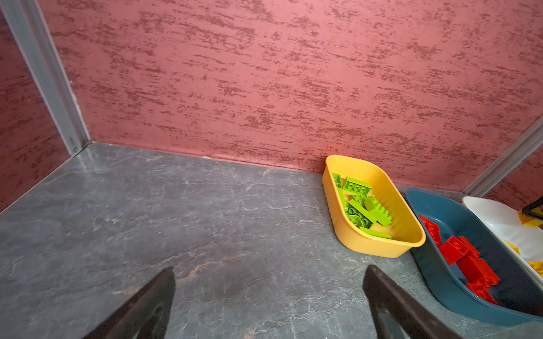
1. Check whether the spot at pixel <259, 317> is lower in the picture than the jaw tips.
Yes.
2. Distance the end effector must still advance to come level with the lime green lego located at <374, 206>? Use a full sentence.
The gripper's remaining advance to be level with the lime green lego located at <374, 206> is 0.274 m.
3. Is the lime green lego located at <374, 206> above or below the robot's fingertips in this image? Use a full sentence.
In the image, the lime green lego located at <374, 206> is above the robot's fingertips.
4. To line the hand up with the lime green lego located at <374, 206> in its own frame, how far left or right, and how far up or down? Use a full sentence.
The sideways and vertical offset from the gripper's axis to the lime green lego located at <374, 206> is 0.233 m right and 0.170 m down.
